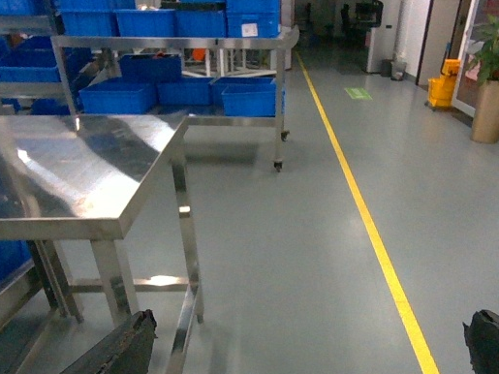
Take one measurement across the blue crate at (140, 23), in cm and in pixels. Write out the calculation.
Real size ~ 34.8 cm
Edge pixels: (118, 23), (173, 23)
Size in the image = 173 - 118 = 55 px
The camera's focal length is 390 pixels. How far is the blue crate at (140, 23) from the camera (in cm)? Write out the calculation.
Distance = focal length * real size / size in the image = 390 * 34.8 / 55 = 246.8 cm
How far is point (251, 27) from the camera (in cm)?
255.6
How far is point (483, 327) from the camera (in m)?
0.095
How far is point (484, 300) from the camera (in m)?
1.634
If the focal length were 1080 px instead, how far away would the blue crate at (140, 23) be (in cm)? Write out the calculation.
Distance = focal length * real size / size in the image = 1080 * 34.8 / 55 = 683.3 cm
